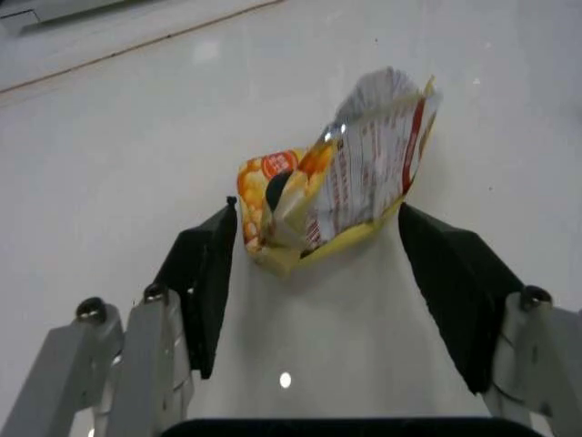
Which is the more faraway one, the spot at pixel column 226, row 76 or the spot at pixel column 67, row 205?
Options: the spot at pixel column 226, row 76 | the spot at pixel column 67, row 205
the spot at pixel column 226, row 76
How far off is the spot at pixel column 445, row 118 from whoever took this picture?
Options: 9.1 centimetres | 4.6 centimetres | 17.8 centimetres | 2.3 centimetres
17.8 centimetres
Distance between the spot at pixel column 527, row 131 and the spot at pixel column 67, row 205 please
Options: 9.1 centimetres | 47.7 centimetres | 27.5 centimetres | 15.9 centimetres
27.5 centimetres
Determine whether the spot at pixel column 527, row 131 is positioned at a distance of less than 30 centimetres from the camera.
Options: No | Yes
Yes
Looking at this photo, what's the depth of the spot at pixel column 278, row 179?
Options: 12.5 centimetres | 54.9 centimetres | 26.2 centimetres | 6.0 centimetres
12.5 centimetres
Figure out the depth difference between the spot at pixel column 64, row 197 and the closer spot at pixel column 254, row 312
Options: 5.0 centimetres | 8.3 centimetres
5.0 centimetres
